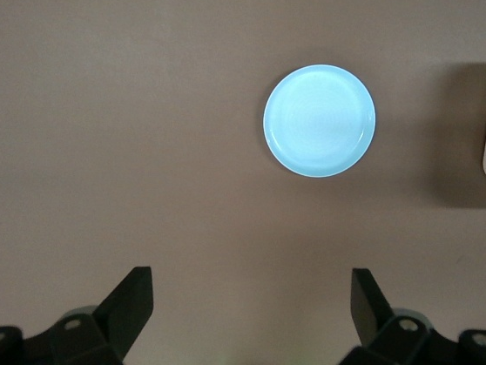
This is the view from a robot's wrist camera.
distance from camera to the blue plate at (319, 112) in inches?
22.5
Estimate the vertical offset, in the gripper's frame, from the end-effector axis to the blue plate. Give it in inches.
up by 4.1
Which way should I jog the tool to line it up with the blue plate, left or right?
right
